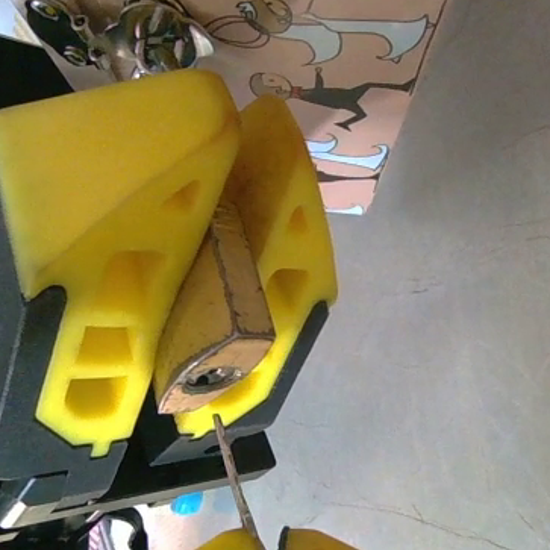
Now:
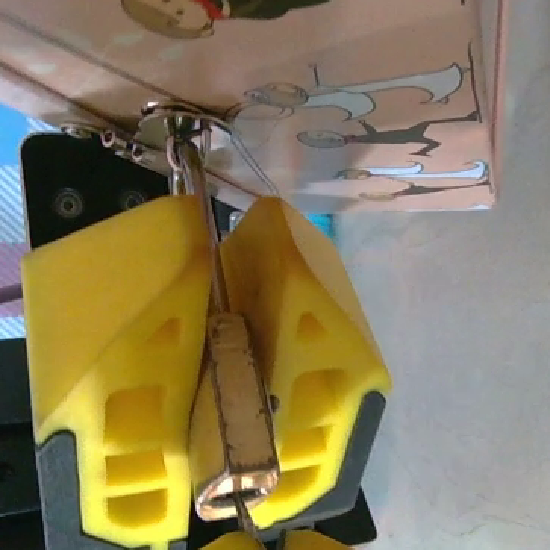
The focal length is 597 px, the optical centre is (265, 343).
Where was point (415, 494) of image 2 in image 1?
[264, 491]
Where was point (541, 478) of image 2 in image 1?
[377, 459]
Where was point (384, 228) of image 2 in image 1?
hidden
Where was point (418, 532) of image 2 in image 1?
[262, 529]
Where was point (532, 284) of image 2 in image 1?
[386, 278]
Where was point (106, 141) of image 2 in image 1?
moved
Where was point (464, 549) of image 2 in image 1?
hidden
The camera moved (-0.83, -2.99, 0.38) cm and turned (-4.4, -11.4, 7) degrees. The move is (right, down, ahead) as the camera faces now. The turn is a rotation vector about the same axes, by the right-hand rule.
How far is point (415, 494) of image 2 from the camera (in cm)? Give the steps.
In image 1: (264, 491)
Lens distortion: small
With the camera's turn undone = (264, 491) rotated by (4.4, 11.4, -7) degrees = (399, 438)
Shift in y = 438 - 494 = -56 px
Pixels from centre = 438 - 343 = 95 px
Depth = (focal length * move down - pixels from centre * move ahead) / shift = (597 * (-2.99) - 95 * 0.38) / (-56) = (-1785.03 - 36.1) / (-56) = -1821.13 / (-56) = 32.5 cm
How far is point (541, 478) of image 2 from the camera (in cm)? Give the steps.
In image 1: (377, 459)
Lens distortion: small
With the camera's turn undone = (377, 459) rotated by (4.4, 11.4, -7) degrees = (516, 395)
Shift in y = 395 - 478 = -83 px
Pixels from centre = 395 - 343 = 52 px
Depth = (focal length * move down - pixels from centre * move ahead) / shift = (597 * (-2.99) - 52 * 0.38) / (-83) = (-1785.03 - 19.76) / (-83) = -1804.79 / (-83) = 21.7 cm
